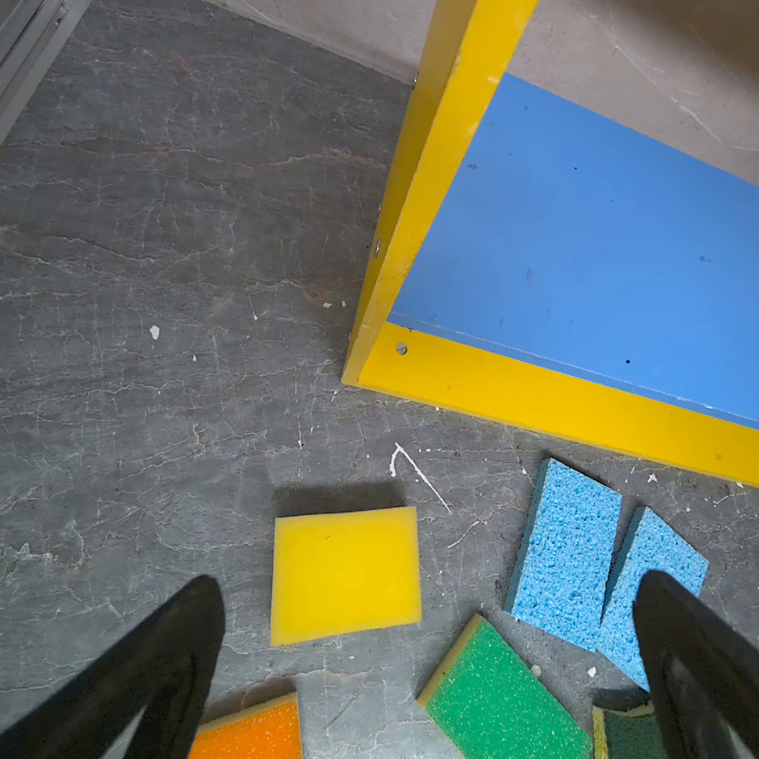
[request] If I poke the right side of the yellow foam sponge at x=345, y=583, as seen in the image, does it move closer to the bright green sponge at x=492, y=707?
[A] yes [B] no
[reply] B
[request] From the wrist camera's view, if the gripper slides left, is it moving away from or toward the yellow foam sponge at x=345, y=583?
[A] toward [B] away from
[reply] A
